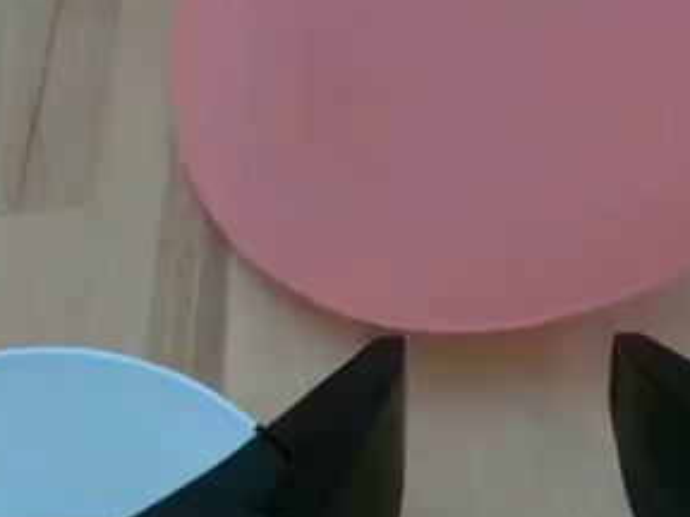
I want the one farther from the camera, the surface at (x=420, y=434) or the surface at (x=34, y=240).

Out of the surface at (x=420, y=434) and the surface at (x=34, y=240), the one further from the camera is the surface at (x=34, y=240).

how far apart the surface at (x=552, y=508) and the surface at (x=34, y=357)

The actual distance between the surface at (x=552, y=508) and the surface at (x=34, y=357) is close to 14.6 centimeters.

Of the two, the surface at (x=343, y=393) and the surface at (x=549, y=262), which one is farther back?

Of the surface at (x=343, y=393) and the surface at (x=549, y=262), the one farther from the camera is the surface at (x=549, y=262).

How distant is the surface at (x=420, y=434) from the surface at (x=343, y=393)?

A string stretched from the surface at (x=343, y=393) to the surface at (x=420, y=434) would measure 15.7 centimeters.

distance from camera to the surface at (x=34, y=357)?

The scene depth at the surface at (x=34, y=357) is 19.2 centimeters.

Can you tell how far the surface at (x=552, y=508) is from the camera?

The distance from the camera to the surface at (x=552, y=508) comes out to 22.3 centimeters.

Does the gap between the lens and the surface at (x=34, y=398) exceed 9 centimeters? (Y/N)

Y

